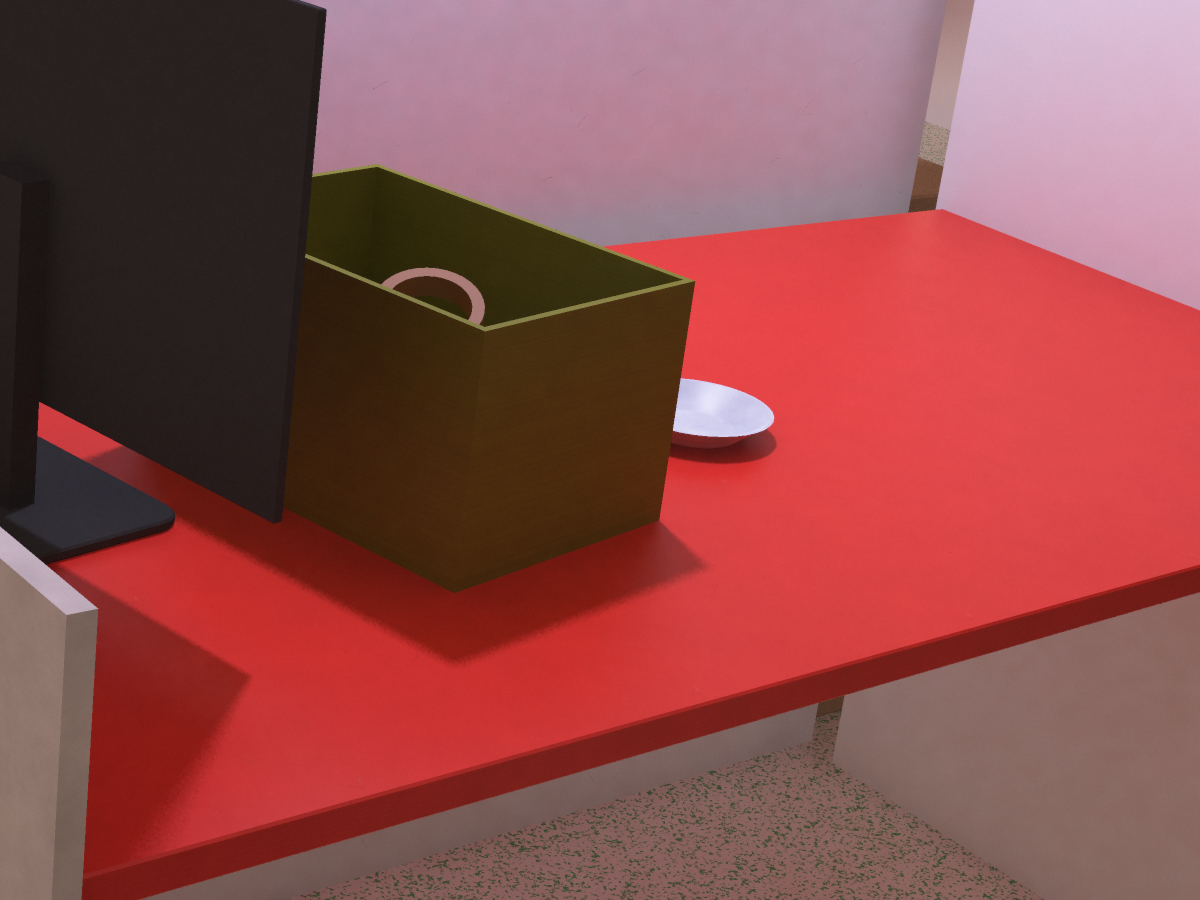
The plate at <716, 415> is how far from the camera? In m, please. Roughly is fine. 2.3 m
The spot at <1104, 497> is how far from the camera? In m, please. Roughly is fine. 2.3 m
The spot at <673, 477> is how far from the camera? In m, please. Roughly is fine. 2.2 m
The spot at <687, 351> is how far from the camera? In m, please. Roughly is fine. 2.5 m
The spot at <375, 549> is how far from the camera? In m, please. Roughly is fine. 1.9 m
The spot at <225, 313> is how far from the camera? In m, please. Roughly is fine. 1.7 m
